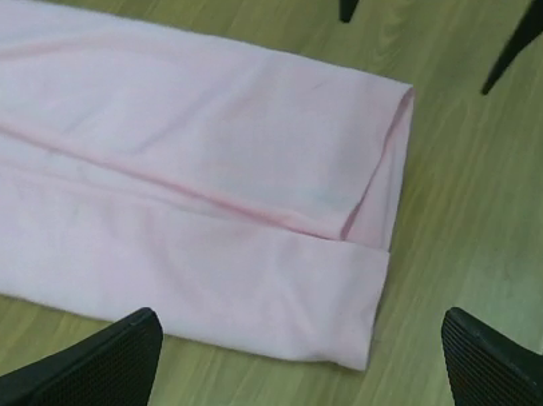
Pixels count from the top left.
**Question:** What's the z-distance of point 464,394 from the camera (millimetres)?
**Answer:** Somewhere near 122 mm.

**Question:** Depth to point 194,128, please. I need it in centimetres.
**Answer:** Its depth is about 40.8 cm.

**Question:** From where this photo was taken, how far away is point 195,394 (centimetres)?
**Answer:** Somewhere near 33.5 cm.

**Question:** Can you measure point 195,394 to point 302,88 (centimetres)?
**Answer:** They're about 24.0 cm apart.

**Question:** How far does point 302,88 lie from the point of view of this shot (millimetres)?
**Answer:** 417 mm.

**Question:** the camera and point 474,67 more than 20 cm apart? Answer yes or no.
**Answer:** yes

